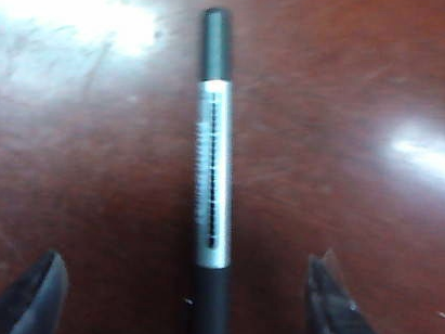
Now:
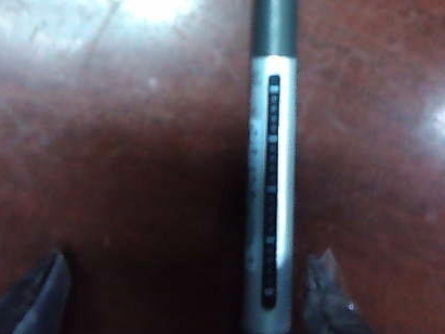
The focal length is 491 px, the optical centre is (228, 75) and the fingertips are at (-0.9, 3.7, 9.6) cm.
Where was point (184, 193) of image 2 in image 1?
[154, 174]
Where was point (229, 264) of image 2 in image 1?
[186, 222]
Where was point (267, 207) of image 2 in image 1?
[211, 181]
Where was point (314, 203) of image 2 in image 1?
[246, 180]
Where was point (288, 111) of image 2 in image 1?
[225, 117]
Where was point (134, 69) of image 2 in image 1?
[120, 90]
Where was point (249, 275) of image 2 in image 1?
[198, 226]
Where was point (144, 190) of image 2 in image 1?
[126, 172]
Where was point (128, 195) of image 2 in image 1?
[115, 176]
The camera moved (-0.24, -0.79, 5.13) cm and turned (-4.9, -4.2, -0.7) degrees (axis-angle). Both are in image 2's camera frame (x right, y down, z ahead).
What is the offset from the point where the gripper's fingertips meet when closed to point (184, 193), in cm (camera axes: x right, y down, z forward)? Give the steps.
Match in image 1: (154, 174)
Lens distortion: small
With the camera's turn undone = (154, 174) rotated by (4.9, 4.2, 0.7) degrees = (190, 130)
Disparity in y = 130 - 193 = -63 px
Pixels from centre = 130 - 75 = 55 px
Depth = (focal length * move down - pixels from centre * move ahead) / disparity = (491 * (-0.79) - 55 * 5.13) / (-63) = (-387.89 - 282.15) / (-63) = -670.04 / (-63) = 10.6 cm
Right of the camera = (x - centre x) * depth / focal length = (184 - 228) * 10.6 / 491 = -0.9 cm
Down from the camera = (y - centre y) * depth / focal length = (193 - 75) * 10.6 / 491 = 2.5 cm
From the fingertips = (right, down, depth) - fingertips = (-0.9, 2.5, 10.6) - (-0.9, 3.7, 9.6) = (0.0, -1.2, 1.0) cm
Between the fingers? maybe
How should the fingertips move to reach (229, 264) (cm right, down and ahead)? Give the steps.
Match in image 1: (186, 222)
Lens distortion: small
With the camera's turn undone = (186, 222) rotated by (4.9, 4.2, 0.7) degrees = (221, 177)
Disparity in y = 177 - 264 = -87 px
Pixels from centre = 177 - 75 = 102 px
Depth = (focal length * move down - pixels from centre * move ahead) / disparity = (491 * (-0.79) - 102 * 5.13) / (-87) = (-387.89 - 523.26) / (-87) = -911.15 / (-87) = 10.5 cm
Right of the camera = (x - centre x) * depth / focal length = (229 - 228) * 10.5 / 491 = 0.0 cm
Down from the camera = (y - centre y) * depth / focal length = (264 - 75) * 10.5 / 491 = 4.0 cm
From the fingertips = (right, down, depth) - fingertips = (0.0, 4.0, 10.5) - (-0.9, 3.7, 9.6) = (0.9, 0.3, 0.9) cm
Between the fingers? maybe
